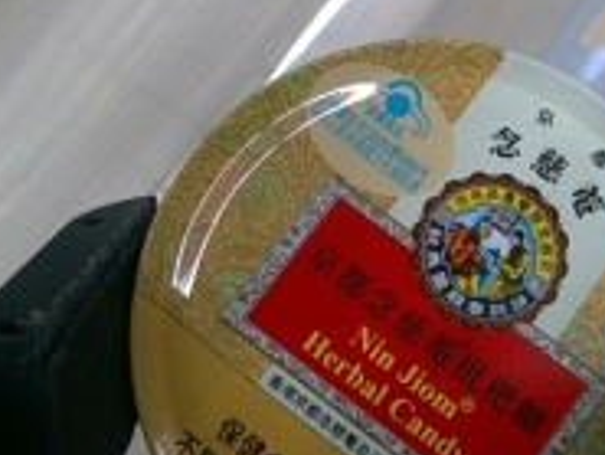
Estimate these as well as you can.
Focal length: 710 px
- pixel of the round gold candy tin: (x=430, y=325)
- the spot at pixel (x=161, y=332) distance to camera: 0.082 m
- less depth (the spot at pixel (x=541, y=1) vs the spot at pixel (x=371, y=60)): the spot at pixel (x=371, y=60)
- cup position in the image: no cup in view
